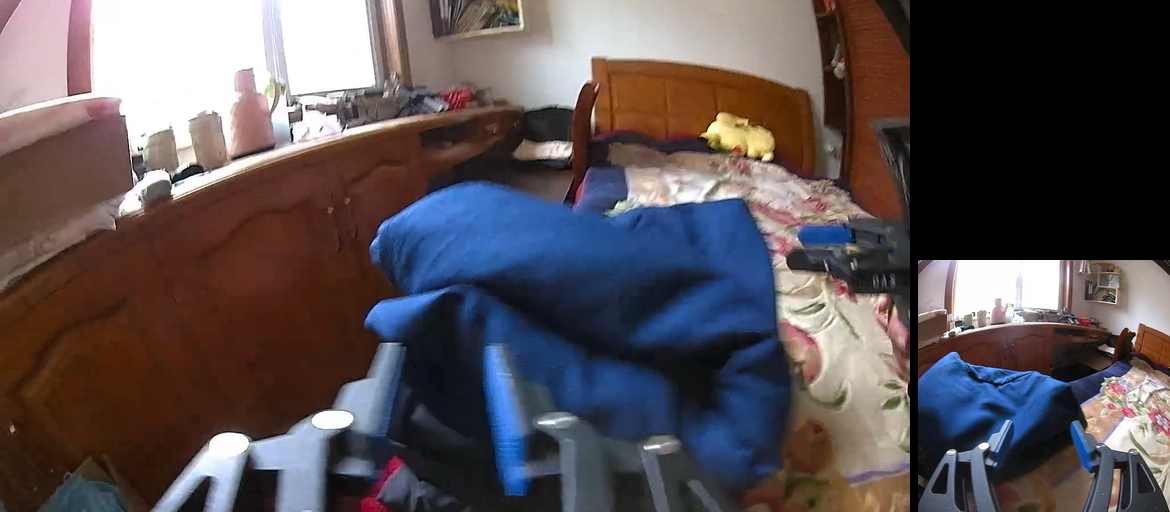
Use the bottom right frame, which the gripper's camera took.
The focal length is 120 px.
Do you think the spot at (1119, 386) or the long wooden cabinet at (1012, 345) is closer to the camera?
The spot at (1119, 386)

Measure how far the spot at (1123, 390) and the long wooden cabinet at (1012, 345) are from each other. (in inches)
28.5 inches

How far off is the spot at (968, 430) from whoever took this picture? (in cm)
13.6 centimeters

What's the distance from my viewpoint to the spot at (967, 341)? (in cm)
56.2 centimeters

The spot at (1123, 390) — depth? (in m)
0.548 meters

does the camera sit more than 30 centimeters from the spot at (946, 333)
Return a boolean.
True

